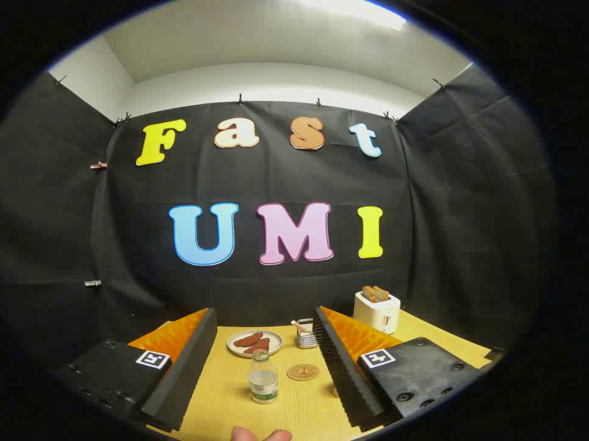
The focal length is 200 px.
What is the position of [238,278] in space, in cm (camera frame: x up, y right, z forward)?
(-28.3, -22.9, 78.8)

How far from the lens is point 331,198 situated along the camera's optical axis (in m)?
0.96

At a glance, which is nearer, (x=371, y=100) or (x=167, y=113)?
(x=167, y=113)

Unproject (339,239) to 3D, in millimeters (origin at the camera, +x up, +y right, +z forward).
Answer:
(-99, 214, 929)

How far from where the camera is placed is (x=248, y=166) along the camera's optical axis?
89.8cm

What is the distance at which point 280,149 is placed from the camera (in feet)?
3.14

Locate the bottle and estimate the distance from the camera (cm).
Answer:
(263, 378), 26.2 cm

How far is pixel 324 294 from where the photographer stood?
0.86m

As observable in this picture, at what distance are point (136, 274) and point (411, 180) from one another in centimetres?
165.6

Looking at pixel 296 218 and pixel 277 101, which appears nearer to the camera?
pixel 296 218

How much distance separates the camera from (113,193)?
0.71 meters

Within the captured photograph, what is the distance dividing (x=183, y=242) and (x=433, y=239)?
1.30 m

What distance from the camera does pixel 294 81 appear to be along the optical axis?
3.803 feet

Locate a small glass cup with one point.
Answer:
[306, 334]

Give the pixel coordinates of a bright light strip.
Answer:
[356, 11]

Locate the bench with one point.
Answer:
[227, 392]

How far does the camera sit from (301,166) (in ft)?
3.15

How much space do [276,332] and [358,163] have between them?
3.402 ft

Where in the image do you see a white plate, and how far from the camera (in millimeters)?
[234,345], 540 millimeters

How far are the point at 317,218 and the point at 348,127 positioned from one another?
0.73 meters

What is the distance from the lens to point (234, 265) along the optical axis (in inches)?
31.25

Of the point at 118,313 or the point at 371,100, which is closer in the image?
the point at 118,313

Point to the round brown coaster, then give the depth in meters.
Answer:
[302, 372], 0.402 meters
